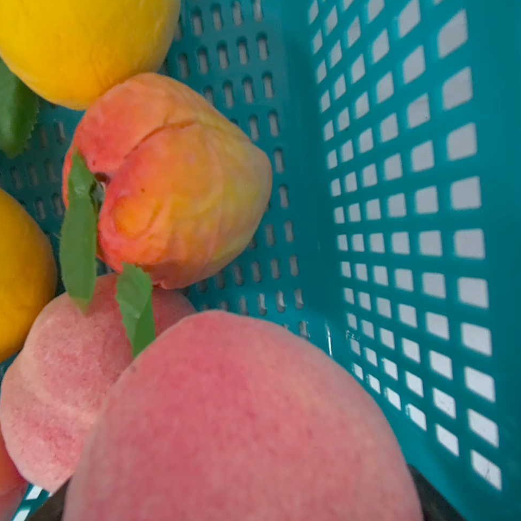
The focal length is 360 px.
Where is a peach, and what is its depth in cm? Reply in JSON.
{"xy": [240, 493], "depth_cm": 6.0}
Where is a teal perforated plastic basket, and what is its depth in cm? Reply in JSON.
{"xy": [387, 32], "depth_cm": 10.6}
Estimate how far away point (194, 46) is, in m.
0.156
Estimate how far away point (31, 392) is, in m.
0.112
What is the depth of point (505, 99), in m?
0.075
